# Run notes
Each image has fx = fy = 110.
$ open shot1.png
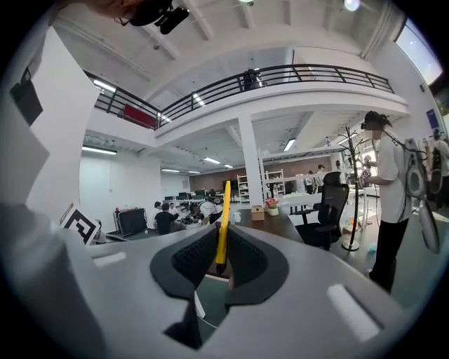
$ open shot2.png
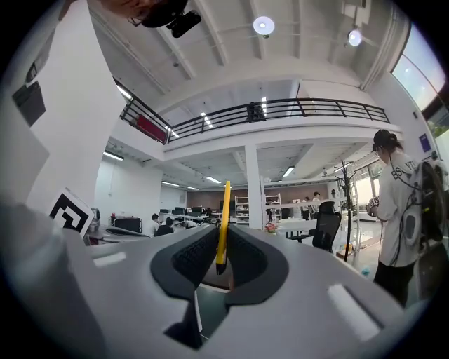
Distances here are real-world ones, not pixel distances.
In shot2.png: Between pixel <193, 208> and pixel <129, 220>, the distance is 3.21m.
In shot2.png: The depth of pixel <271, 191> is 5.61m.
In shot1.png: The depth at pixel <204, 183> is 6.44m.
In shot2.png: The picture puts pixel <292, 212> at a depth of 5.08m.
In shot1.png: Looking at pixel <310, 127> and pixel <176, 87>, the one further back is pixel <176, 87>.
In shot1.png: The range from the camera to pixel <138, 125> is 2.04m.
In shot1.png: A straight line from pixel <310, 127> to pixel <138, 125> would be 4.64m long.
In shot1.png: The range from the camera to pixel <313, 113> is 1.53m.
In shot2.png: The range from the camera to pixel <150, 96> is 3.56m.
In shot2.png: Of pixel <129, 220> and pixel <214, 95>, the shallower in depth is pixel <129, 220>.
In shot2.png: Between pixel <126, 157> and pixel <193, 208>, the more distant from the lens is pixel <193, 208>.
